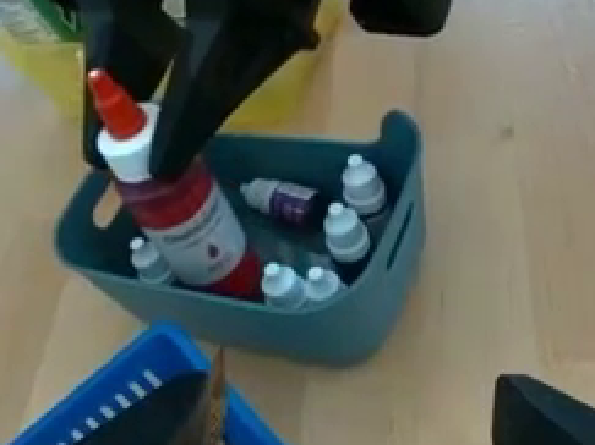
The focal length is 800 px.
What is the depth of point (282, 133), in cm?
43.7
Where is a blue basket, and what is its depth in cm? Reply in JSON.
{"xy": [99, 392], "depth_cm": 30.0}
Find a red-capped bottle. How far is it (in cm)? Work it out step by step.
Location: (184, 213)
Opposite edges: (132, 216), (202, 166)
Size in the image = √((202 − 132)² + (216 − 166)²) = 86 px
True size ≈ 3.2 cm
Distance = focal length × true size / size in the image = 800 × 3.2 / 86 = 29.8 cm
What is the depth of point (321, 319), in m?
0.30
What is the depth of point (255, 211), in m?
0.40
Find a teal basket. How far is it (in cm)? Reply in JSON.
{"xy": [331, 336], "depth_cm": 30.9}
